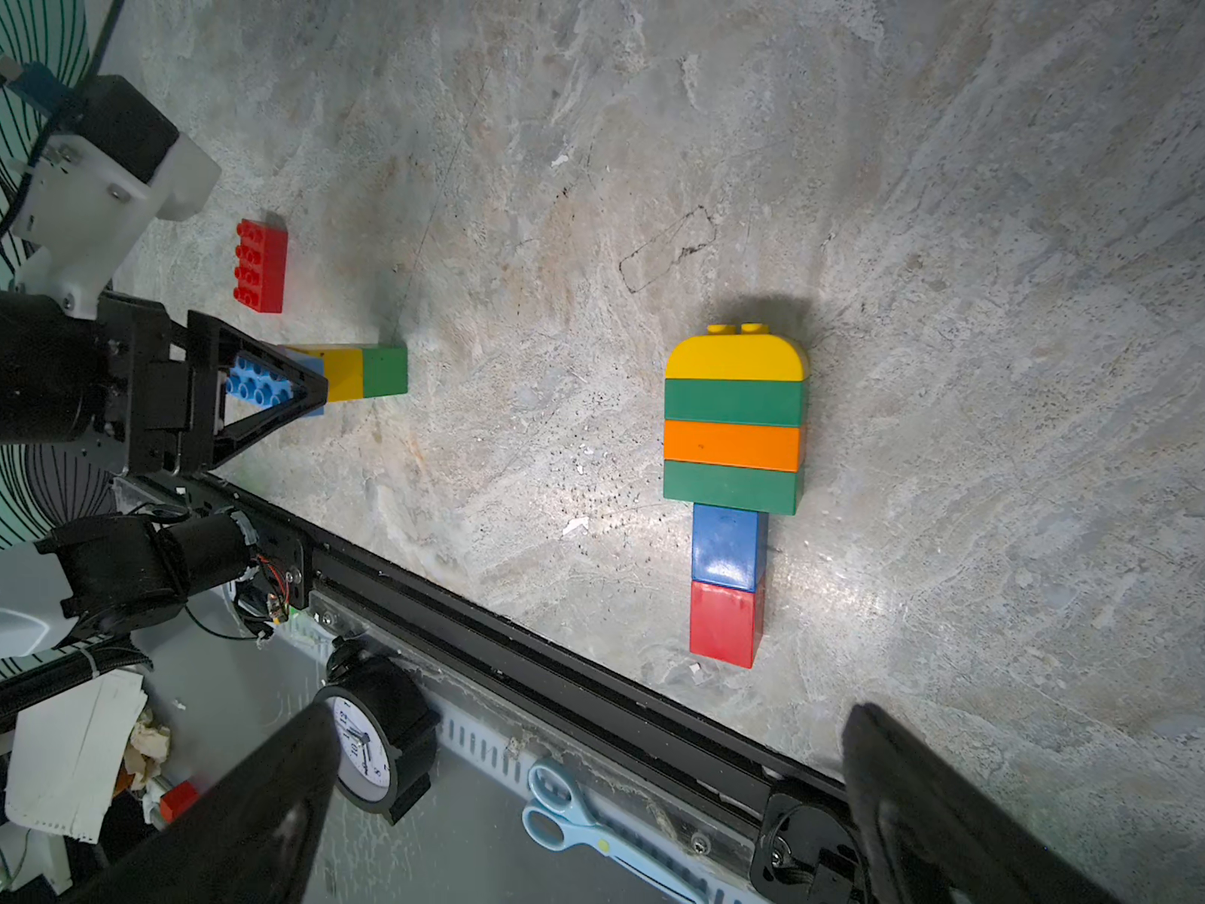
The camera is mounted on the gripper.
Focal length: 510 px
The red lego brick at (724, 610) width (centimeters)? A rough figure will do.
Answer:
3
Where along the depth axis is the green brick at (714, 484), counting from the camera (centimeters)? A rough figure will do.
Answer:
25
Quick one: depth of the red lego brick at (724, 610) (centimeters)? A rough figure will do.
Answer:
26
